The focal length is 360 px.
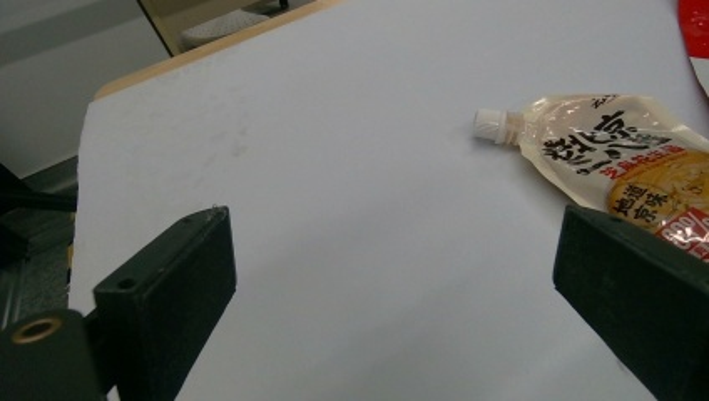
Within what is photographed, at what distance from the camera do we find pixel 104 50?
115.0 cm

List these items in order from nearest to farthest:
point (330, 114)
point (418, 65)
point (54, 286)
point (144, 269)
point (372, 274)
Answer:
point (144, 269), point (372, 274), point (330, 114), point (418, 65), point (54, 286)

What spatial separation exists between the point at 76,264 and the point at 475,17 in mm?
369

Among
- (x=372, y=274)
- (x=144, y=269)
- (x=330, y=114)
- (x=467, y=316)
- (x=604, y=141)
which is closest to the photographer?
(x=144, y=269)

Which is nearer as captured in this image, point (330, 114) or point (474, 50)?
point (330, 114)

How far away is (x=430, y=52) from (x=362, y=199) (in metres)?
0.167

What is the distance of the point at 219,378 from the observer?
159 millimetres

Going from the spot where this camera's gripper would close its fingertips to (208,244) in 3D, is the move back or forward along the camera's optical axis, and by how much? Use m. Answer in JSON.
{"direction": "back", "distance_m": 0.034}

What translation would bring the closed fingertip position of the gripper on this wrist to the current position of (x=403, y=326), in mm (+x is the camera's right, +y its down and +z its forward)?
(12, 50, 48)

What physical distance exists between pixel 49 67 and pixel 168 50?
34.4cm

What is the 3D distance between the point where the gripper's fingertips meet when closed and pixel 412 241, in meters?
0.080

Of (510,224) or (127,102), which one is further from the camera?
(127,102)

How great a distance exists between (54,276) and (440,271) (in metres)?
1.334

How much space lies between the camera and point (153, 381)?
62 millimetres

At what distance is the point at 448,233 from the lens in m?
0.187

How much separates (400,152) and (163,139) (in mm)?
196

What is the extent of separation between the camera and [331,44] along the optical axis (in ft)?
1.147

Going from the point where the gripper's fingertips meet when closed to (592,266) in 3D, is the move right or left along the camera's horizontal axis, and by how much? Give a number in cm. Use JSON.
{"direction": "right", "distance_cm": 4.3}

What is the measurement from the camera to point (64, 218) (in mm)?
1251

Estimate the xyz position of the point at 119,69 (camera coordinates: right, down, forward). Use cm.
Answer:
(-78.1, -43.7, 120.1)

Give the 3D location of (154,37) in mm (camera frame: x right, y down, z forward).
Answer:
(-665, -544, 1204)

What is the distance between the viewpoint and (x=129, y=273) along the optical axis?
6.4cm

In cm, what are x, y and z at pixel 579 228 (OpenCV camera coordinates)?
(5.3, 0.7, 8.4)

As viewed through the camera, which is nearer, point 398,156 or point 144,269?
point 144,269

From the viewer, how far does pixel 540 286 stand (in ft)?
0.526

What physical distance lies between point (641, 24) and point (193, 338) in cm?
36.5

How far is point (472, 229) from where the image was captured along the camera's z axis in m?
0.186
